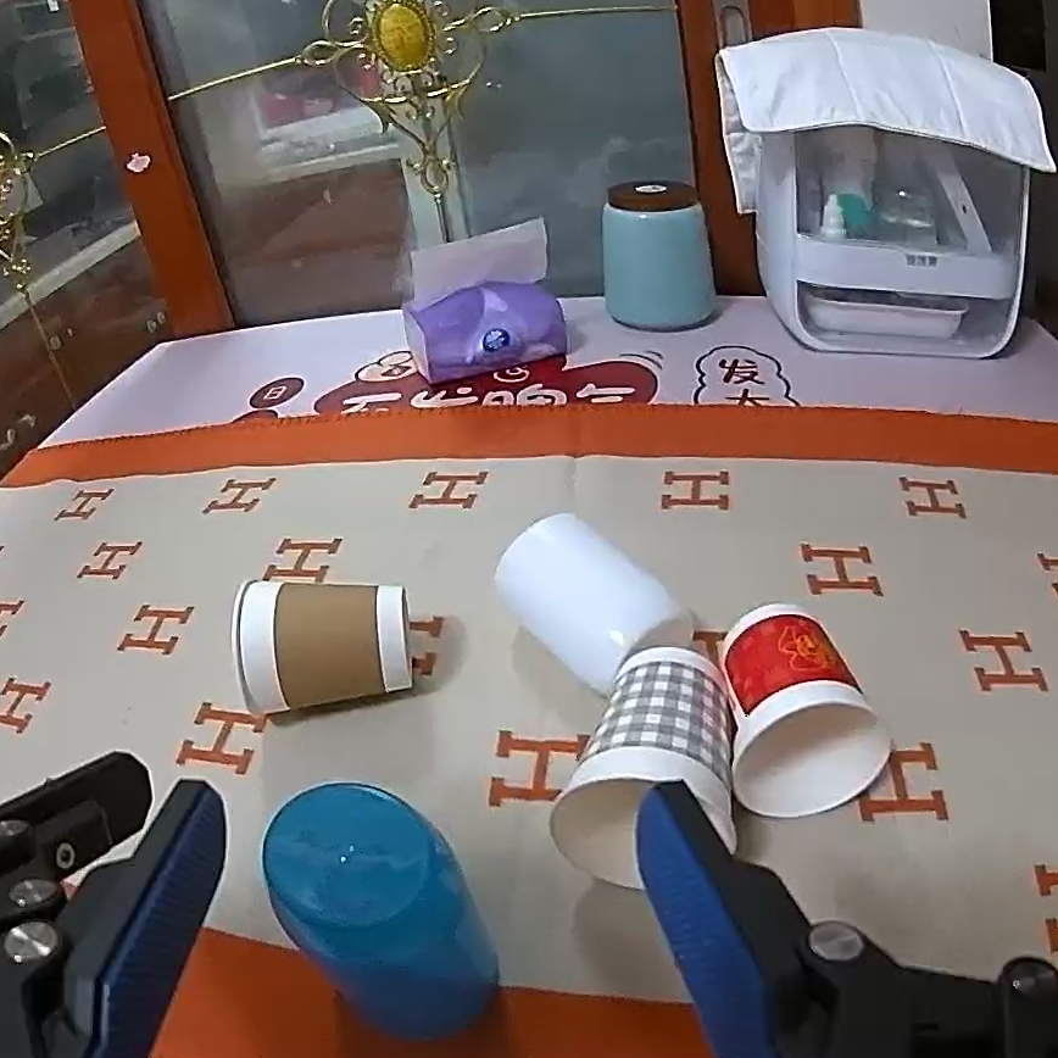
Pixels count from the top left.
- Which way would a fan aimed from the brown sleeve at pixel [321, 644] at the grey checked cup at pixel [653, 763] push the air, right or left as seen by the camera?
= right
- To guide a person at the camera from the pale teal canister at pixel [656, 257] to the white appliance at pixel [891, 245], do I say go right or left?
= right
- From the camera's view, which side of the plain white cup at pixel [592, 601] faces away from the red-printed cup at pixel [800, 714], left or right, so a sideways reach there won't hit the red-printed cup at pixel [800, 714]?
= left
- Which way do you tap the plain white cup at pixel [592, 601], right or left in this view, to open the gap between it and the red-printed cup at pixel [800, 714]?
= left
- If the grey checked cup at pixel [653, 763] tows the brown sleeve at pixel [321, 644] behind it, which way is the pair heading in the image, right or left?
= right
